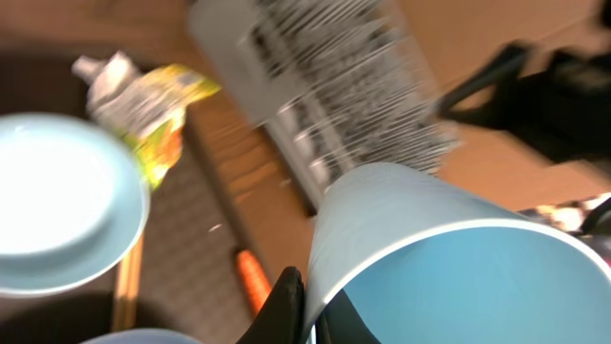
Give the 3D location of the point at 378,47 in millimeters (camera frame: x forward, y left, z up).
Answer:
(710, -162, 288)

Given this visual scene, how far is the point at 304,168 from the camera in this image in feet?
1.35

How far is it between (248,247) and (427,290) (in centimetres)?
26.4

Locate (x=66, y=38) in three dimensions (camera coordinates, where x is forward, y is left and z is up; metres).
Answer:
(0.285, 0.225, 0.125)

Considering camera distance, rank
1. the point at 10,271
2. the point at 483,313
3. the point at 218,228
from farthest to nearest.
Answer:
1. the point at 218,228
2. the point at 10,271
3. the point at 483,313

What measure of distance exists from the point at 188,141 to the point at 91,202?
117 mm

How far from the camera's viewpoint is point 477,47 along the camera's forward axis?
738 mm

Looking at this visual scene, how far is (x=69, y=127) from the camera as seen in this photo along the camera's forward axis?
0.23 m

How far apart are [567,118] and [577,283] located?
0.18 m

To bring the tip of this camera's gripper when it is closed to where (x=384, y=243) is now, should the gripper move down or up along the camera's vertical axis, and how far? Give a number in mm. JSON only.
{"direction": "up", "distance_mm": 19}

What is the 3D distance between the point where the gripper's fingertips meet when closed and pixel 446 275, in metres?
0.07

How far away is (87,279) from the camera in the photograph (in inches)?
8.15

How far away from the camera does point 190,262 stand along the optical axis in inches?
12.08

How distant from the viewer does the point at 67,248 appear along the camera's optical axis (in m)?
0.23

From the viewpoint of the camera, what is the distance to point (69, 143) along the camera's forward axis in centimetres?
24.1

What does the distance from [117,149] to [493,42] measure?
80.4cm

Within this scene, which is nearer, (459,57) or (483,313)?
(483,313)

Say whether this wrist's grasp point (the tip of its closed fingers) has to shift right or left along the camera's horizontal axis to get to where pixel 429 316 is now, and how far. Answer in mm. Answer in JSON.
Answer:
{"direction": "right", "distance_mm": 50}

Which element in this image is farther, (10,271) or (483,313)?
(10,271)

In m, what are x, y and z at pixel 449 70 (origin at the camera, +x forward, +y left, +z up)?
(0.790, -0.362, 0.263)

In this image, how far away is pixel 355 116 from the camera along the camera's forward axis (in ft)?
1.98

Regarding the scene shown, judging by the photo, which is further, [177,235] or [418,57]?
[418,57]

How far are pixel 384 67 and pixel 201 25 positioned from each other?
468 millimetres

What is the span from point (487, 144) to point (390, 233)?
88.4 cm

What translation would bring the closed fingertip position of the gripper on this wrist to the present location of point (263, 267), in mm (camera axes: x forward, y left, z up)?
(276, 53, -79)

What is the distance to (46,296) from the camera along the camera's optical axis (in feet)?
0.73

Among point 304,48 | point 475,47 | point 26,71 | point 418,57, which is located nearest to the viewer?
point 26,71
